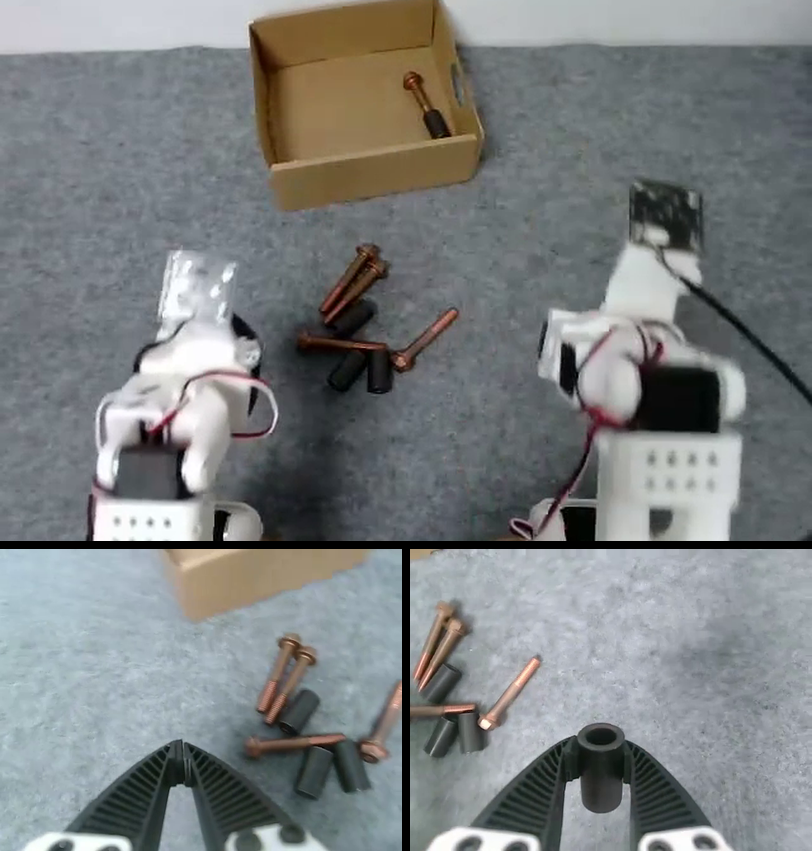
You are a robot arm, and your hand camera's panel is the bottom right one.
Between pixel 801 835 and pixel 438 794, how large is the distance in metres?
0.32

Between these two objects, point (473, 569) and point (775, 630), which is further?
point (473, 569)

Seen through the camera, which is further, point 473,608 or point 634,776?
point 473,608

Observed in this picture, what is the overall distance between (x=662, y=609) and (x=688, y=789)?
158 mm

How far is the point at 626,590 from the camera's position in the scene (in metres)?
0.25

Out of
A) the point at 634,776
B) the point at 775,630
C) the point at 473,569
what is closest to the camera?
the point at 634,776

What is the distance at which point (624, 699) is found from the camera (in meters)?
0.25

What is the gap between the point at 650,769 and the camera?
110mm

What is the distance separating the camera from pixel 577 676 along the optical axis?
0.25m

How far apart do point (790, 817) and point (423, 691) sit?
0.33 meters

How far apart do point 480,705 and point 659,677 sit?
165 mm

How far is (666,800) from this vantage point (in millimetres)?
92

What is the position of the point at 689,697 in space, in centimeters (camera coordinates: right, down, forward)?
(6.3, -0.3, 24.7)

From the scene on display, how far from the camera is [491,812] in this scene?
82 mm

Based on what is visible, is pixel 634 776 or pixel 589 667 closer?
pixel 634 776

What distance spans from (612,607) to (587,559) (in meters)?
0.05

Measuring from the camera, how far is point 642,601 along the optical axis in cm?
25.3

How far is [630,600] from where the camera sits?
0.25 meters

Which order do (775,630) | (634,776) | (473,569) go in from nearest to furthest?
(634,776), (775,630), (473,569)

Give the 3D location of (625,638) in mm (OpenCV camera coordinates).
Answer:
(7, -55, 253)

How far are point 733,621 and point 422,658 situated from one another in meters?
0.28

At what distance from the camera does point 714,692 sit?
24.6cm

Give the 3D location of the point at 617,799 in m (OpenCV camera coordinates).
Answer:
(0.000, 0.046, 0.131)
